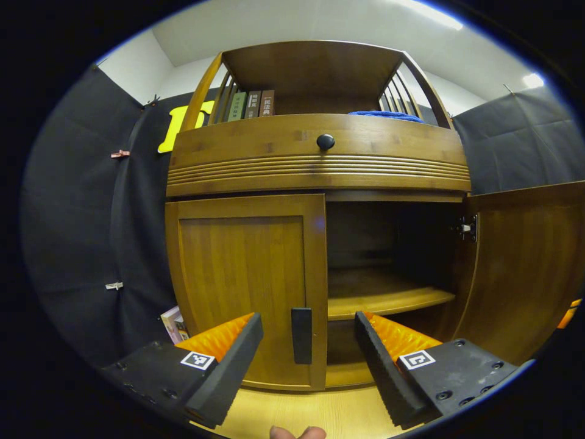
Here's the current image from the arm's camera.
From where the picture was taken, the shoe cabinet @ x=315, y=158 is about 28.7 cm away.
From where the picture was taken, the surface at x=440, y=240 is about 33.4 cm away.
From where the picture was taken, the surface at x=186, y=200 is about 31.0 cm away.
